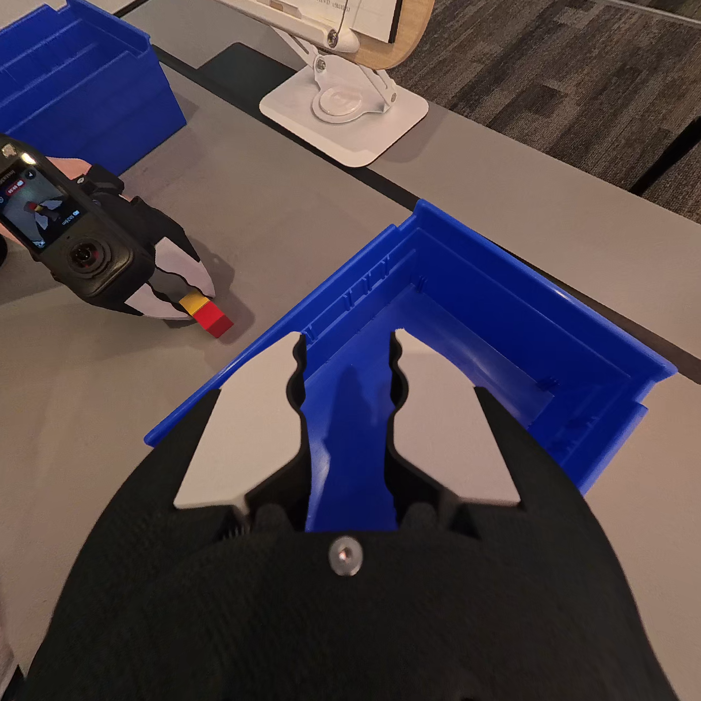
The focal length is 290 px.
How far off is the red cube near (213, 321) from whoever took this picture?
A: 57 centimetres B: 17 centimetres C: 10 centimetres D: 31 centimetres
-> D
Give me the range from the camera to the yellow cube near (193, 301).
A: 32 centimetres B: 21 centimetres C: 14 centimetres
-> A
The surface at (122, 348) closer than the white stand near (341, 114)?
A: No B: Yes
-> B
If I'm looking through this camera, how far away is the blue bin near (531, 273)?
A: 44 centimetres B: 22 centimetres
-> B
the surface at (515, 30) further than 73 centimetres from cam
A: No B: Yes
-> B
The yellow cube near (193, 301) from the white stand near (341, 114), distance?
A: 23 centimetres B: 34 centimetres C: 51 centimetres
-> B
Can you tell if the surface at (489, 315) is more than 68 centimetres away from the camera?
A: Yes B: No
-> B
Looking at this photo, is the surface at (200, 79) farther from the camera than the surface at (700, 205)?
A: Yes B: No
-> B
